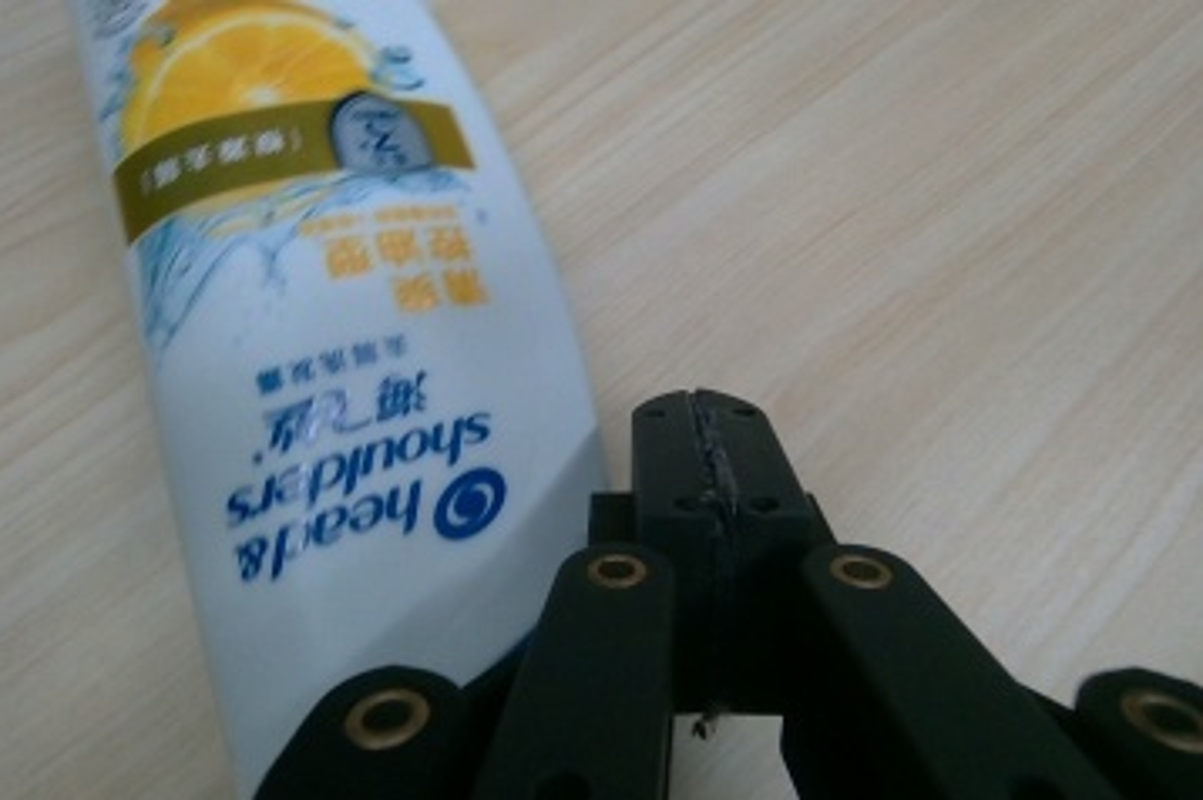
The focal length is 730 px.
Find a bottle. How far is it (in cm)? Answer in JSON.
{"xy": [451, 442], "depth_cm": 11.0}
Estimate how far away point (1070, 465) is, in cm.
13.7
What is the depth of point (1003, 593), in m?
0.129
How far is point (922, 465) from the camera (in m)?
0.135
